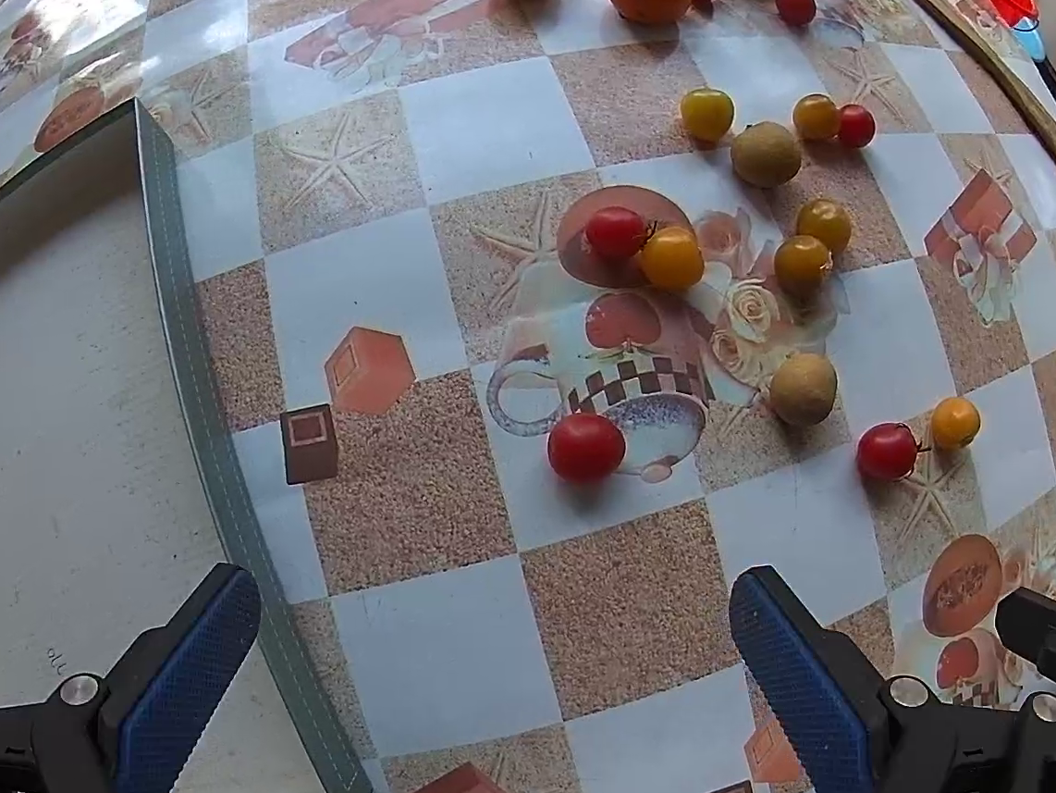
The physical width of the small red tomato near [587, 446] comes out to 0.024 m.
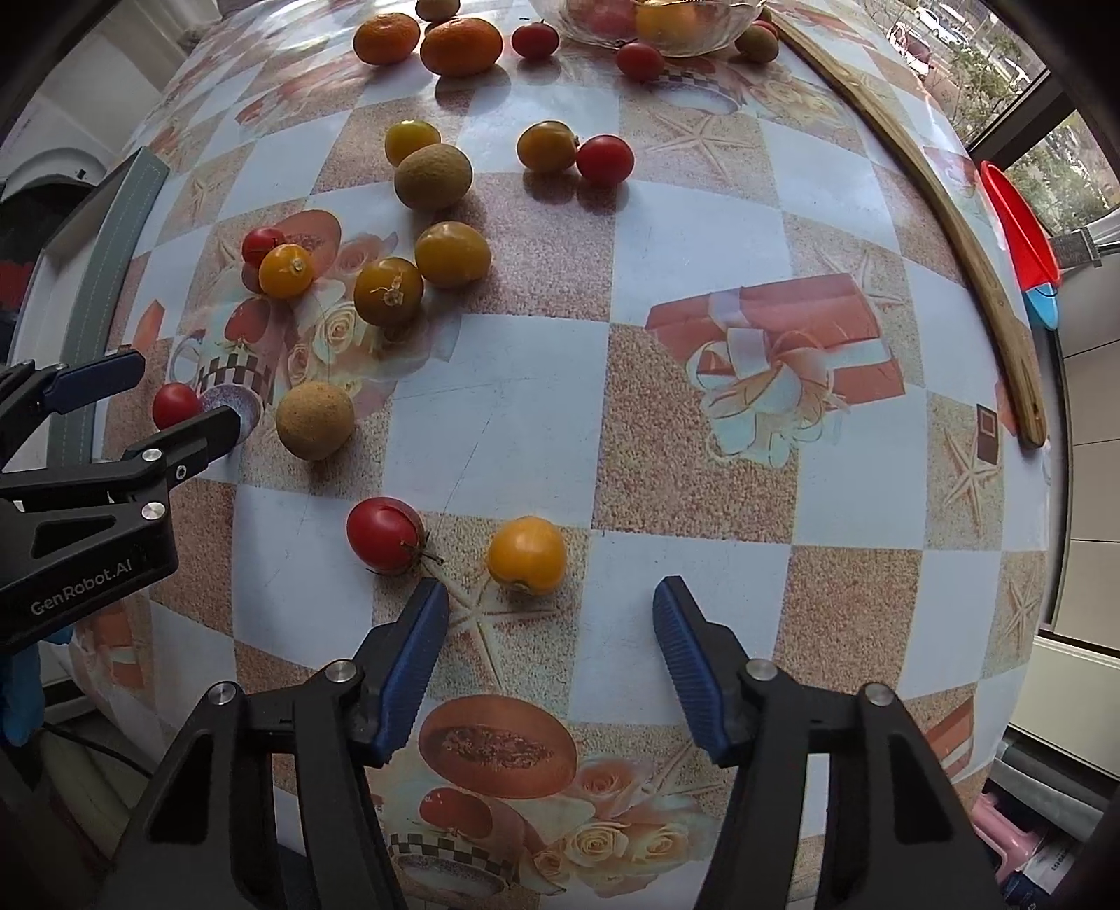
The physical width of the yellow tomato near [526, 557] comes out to 0.020 m.
